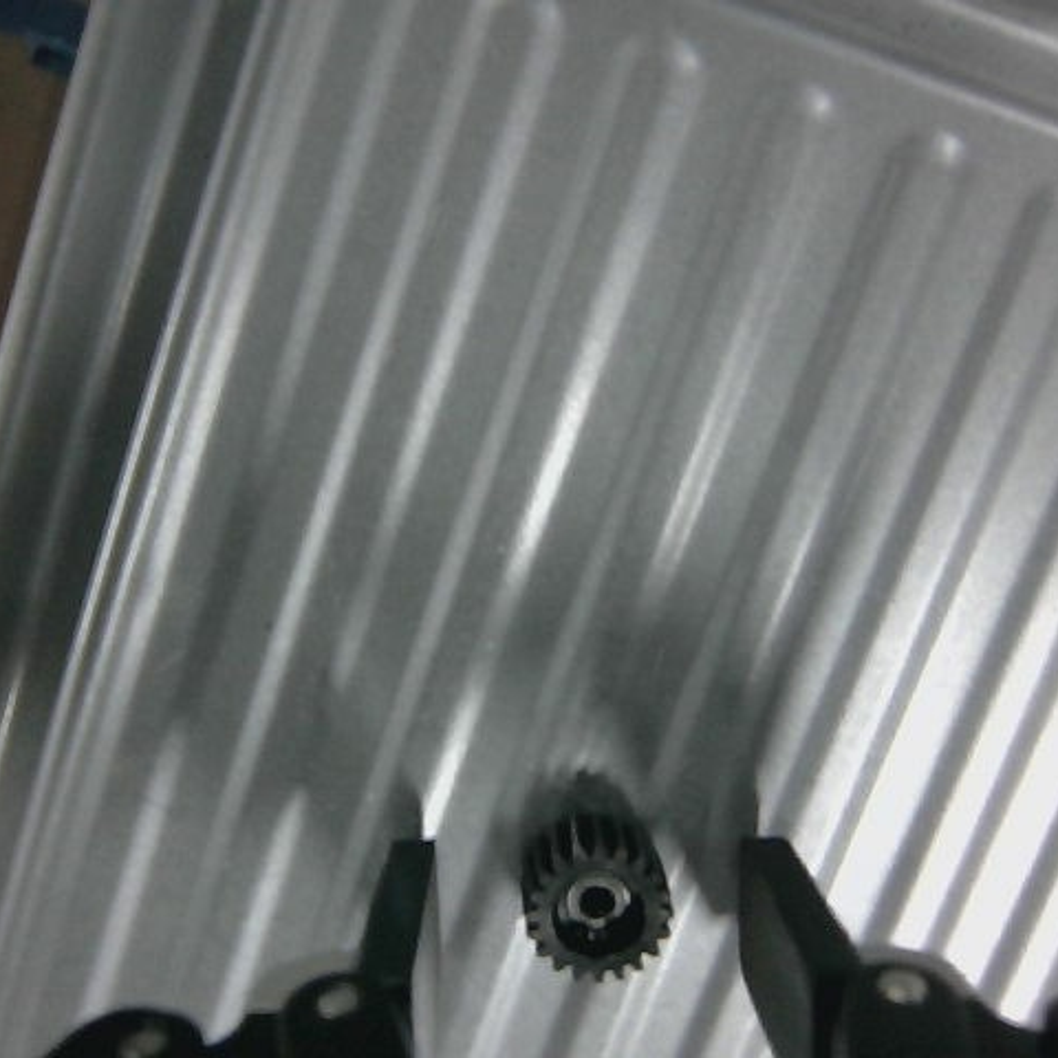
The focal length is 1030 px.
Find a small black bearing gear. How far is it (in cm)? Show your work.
Position in the image: (598, 904)
Opposite edges: (597, 812), (597, 977)
Apparent size = 977 - 812 = 165 px
Physical size ≈ 2.3 cm
Depth = focal length · physical size / apparent size = 1030 · 2.3 / 165 = 14.4 cm
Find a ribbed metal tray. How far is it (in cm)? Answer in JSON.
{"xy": [679, 397], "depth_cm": 14.6}
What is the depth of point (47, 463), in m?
0.15
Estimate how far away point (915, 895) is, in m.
0.16
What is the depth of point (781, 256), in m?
0.14
